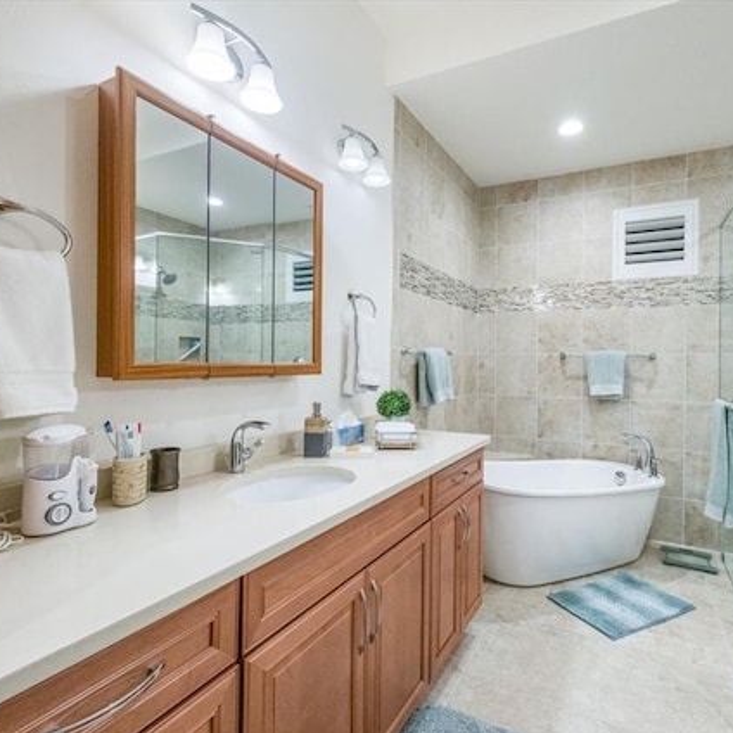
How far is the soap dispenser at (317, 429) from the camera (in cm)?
162.7
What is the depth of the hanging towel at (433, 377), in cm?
252.1
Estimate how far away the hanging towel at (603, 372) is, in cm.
303.9
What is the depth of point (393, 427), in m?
1.765
